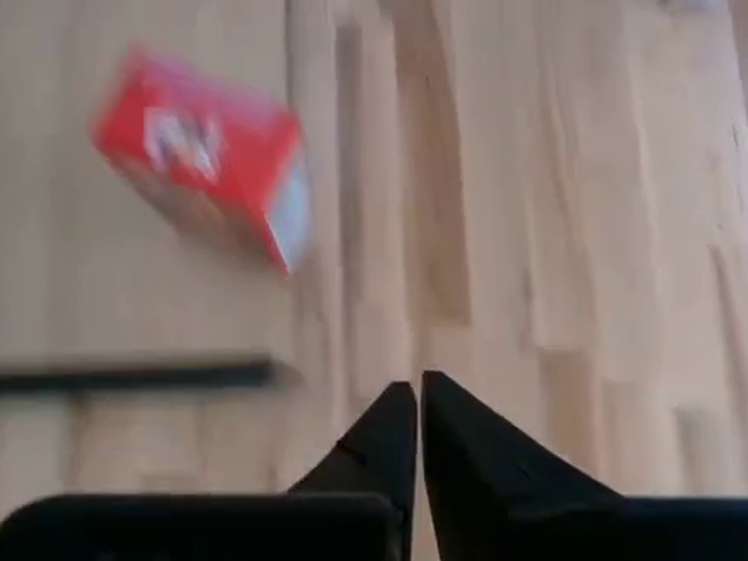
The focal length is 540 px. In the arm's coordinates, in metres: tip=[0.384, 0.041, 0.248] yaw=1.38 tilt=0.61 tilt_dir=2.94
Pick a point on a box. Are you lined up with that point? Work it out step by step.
Box: at (199, 159)
Going straight down, the gripper lands at: (380, 425)
Error right in the picture: about -0.074 m
Error up in the picture: about 0.094 m
Picture right, in the arm's axes = (cos(yaw), sin(yaw)) = (cos(1.38), sin(1.38)) = (0.190, 0.982)
Picture up, in the arm's axes = (-sin(yaw), cos(yaw)) = (-0.982, 0.190)
Move = error right * picture right + error up * picture up = -0.074 * (0.190, 0.982) + 0.094 * (-0.982, 0.190) = (-0.106, -0.055) m
New position = tip + move = (0.384, 0.041) + (-0.106, -0.055) = (0.278, -0.014) m
Distance to move = sqrt((-0.106)^2 + (-0.055)^2) = 0.119 m
Lined up (within 0.02 m)? 0.119 >= 0.02, so no
